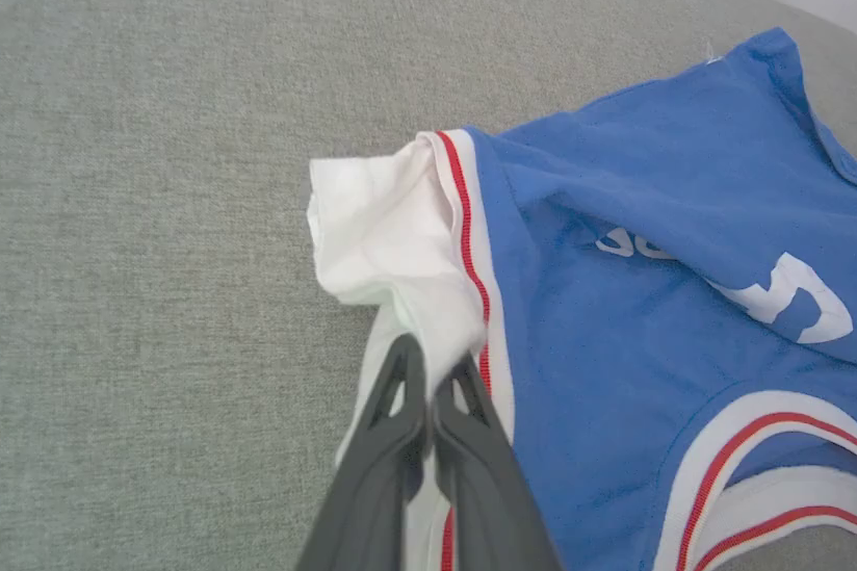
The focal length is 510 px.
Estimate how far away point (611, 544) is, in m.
0.18
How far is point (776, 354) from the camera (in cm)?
23.9
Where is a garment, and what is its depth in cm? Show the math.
Position in the image: (734, 311)
Endpoints: (596, 101), (769, 541)
Apparent span = √((769 − 596)² + (541 − 101)²) = 473 px
Physical span ≈ 21.8 cm
Distance = focal length × physical span ÷ apparent span = 510 × 21.8 ÷ 473 = 23.5 cm
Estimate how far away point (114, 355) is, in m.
0.15
